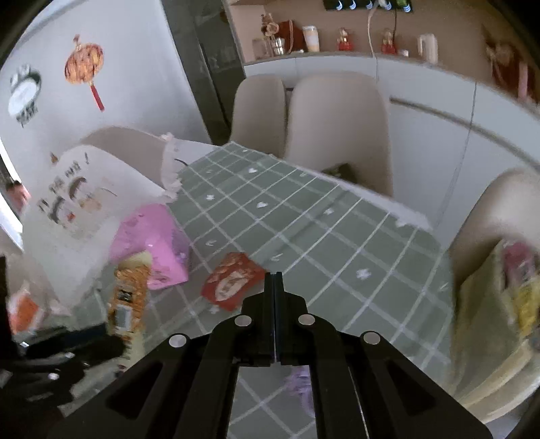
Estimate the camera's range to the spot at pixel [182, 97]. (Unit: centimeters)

Approximately 160.6 centimetres

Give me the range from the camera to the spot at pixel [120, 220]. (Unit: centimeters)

Approximately 36.0 centimetres

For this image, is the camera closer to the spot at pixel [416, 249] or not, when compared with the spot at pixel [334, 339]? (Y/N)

N

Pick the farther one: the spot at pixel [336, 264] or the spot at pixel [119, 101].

The spot at pixel [119, 101]

